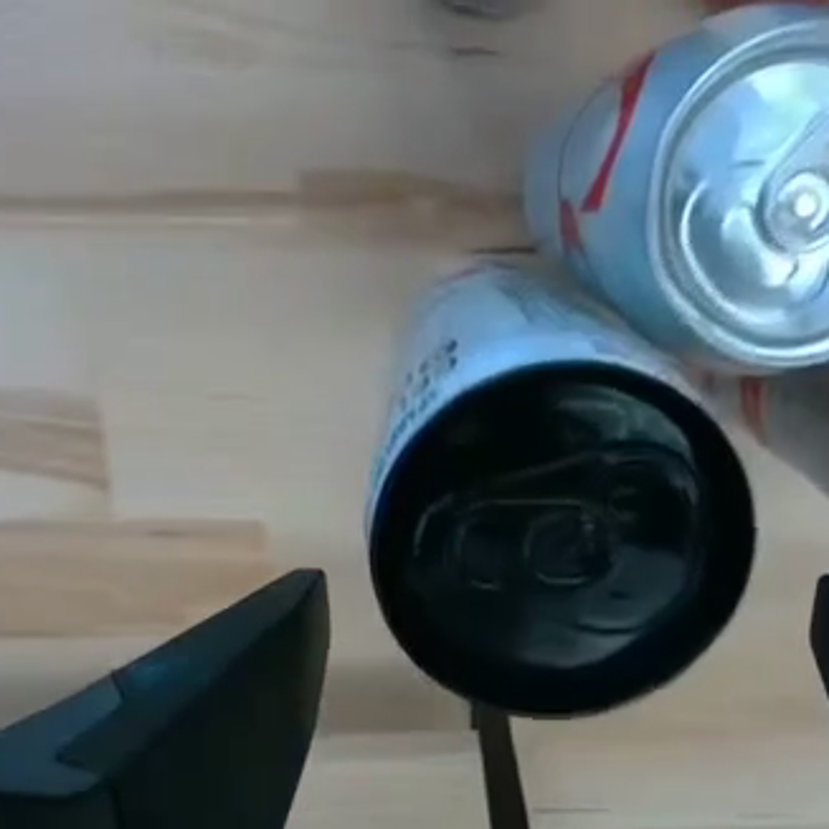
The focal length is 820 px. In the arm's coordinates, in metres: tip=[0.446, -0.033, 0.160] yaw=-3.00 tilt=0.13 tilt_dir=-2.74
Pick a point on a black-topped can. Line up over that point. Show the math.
Black-topped can: pixel (566, 538)
Where the gripper would land: (567, 591)
Offset right in the image ≈ 0.000 m
Offset up in the image ≈ 0.007 m
Image right, in the arm's axes = (cos(yaw), sin(yaw)) = (cos(-3.00), sin(-3.00)) = (-0.990, -0.141)
Image up, in the arm's axes = (-sin(yaw), cos(yaw)) = (0.141, -0.990)
Move = offset right × image right + offset up × image up = 0.000 × (-0.990, -0.141) + 0.007 × (0.141, -0.990) = (0.001, -0.007) m
Target = tip + move = (0.446, -0.033) + (0.001, -0.007) = (0.447, -0.040) m
Length of the move = √(0.001² + (-0.007)²) = 0.007 m
Lined up to begin with (within 0.02 m)? 0.007 < 0.02, so yes
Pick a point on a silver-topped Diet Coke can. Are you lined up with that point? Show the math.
Silver-topped Diet Coke can: pixel (784, 191)
Where the gripper would land: (567, 591)
Offset right in the image ≈ 0.041 m
Offset up in the image ≈ 0.053 m
Image right, in the arm's axes = (cos(yaw), sin(yaw)) = (cos(-3.00), sin(-3.00)) = (-0.990, -0.141)
Image up, in the arm's axes = (-sin(yaw), cos(yaw)) = (0.141, -0.990)
Move = offset right × image right + offset up × image up = 0.041 × (-0.990, -0.141) + 0.053 × (0.141, -0.990) = (-0.033, -0.058) m
Target = tip + move = (0.446, -0.033) + (-0.033, -0.058) = (0.413, -0.091) m
Length of the move = √((-0.033)² + (-0.058)²) = 0.067 m
Lined up (within 0.02 m)? 0.067 ≥ 0.02, so no
